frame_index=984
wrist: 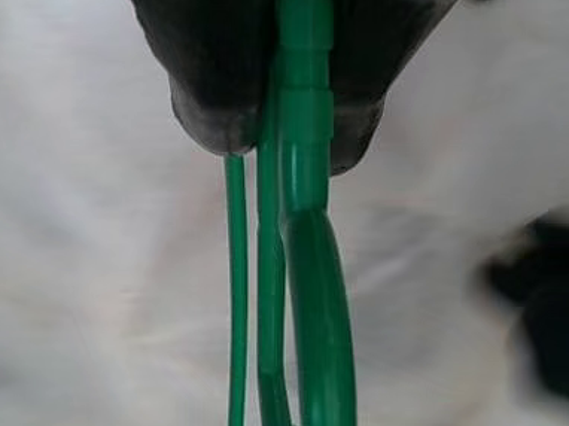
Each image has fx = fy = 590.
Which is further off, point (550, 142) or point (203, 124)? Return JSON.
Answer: {"result": "point (550, 142)"}
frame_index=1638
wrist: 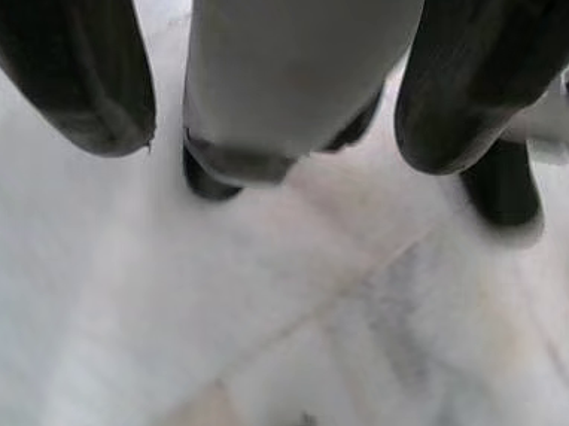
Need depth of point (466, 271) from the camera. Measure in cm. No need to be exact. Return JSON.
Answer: {"result_cm": 62}
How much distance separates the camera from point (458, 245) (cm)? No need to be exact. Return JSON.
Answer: {"result_cm": 62}
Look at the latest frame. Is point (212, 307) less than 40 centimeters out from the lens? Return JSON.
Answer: {"result": false}
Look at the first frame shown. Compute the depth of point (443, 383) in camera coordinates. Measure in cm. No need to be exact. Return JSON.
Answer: {"result_cm": 71}
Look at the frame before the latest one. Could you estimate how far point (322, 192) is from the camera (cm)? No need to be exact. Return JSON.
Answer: {"result_cm": 6}
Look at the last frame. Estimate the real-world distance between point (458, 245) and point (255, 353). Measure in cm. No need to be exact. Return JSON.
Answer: {"result_cm": 24}
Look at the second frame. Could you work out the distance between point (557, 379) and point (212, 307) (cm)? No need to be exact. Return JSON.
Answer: {"result_cm": 37}
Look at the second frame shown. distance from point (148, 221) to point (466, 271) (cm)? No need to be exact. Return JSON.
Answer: {"result_cm": 33}
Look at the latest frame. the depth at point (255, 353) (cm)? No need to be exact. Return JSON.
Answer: {"result_cm": 58}
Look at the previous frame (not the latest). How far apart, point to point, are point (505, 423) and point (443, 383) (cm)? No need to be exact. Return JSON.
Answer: {"result_cm": 10}
